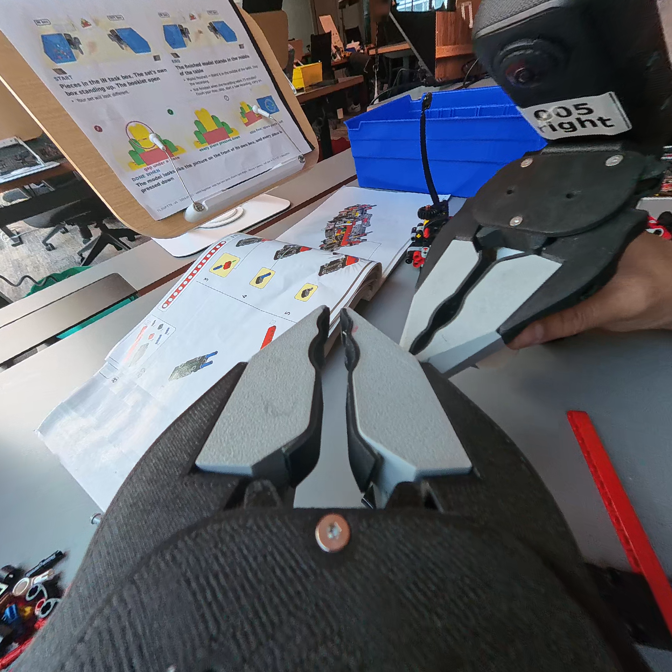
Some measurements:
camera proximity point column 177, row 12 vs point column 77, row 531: point column 77, row 531
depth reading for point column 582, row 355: 20.9 cm
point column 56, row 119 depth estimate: 28.5 cm
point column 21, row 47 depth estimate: 27.1 cm
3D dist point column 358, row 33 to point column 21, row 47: 693.4 cm
